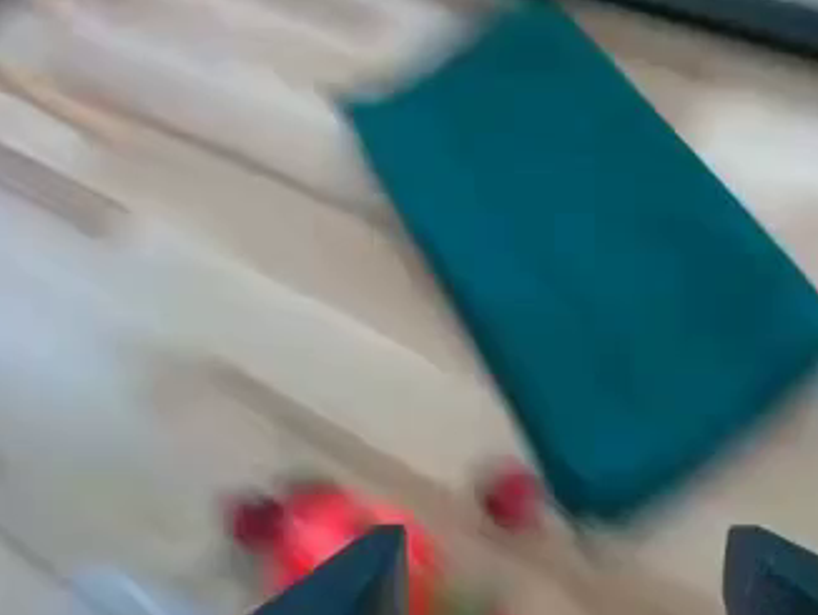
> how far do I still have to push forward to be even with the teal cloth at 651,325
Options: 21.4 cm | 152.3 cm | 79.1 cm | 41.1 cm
21.4 cm
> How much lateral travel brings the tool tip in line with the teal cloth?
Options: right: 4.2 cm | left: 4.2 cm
right: 4.2 cm
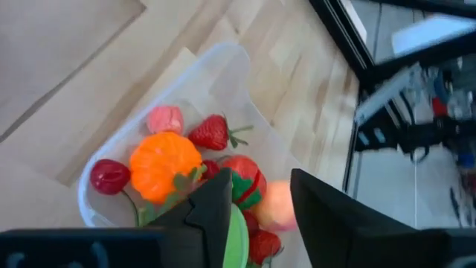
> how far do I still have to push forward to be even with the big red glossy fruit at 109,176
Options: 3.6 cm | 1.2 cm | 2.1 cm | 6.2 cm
3.6 cm
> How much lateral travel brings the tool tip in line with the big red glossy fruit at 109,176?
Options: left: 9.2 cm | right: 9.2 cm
left: 9.2 cm
